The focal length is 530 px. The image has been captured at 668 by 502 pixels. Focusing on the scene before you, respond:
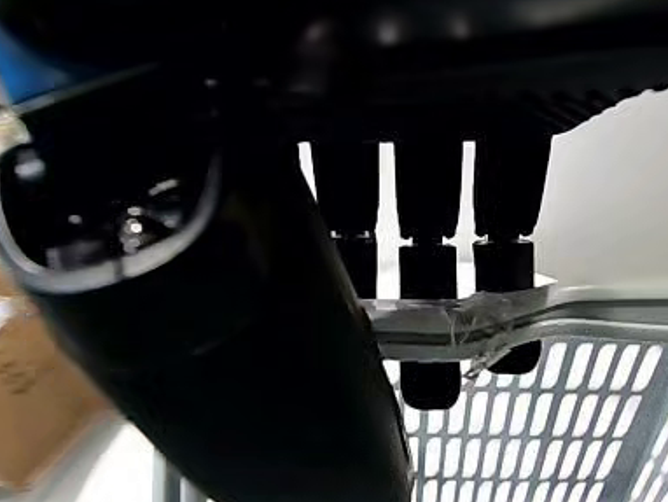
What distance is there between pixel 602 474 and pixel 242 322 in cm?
37.2

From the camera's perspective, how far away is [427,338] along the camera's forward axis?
99 mm

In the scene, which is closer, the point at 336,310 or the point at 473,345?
the point at 336,310

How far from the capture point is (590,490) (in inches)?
13.41

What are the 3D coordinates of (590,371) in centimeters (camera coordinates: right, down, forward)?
(17.8, 8.3, 34.5)

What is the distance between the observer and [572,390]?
334 millimetres

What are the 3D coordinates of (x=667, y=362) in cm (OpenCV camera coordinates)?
(20.4, 6.8, 30.0)

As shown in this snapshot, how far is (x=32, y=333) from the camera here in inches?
59.99

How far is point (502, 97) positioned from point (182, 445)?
0.185 ft

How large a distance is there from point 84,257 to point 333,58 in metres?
0.031

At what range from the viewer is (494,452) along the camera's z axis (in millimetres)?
345

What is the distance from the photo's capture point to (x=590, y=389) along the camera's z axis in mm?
331

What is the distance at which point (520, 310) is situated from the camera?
0.100 m

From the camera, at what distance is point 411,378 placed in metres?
0.130

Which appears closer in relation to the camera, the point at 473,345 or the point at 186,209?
the point at 186,209

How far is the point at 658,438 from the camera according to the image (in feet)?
0.956

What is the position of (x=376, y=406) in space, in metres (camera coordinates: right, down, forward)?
(0.006, 0.021, 0.070)

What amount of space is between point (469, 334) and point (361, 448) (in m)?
0.038

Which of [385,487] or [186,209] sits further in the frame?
[385,487]

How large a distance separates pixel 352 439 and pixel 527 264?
2.87 inches

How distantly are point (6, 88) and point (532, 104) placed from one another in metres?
0.058
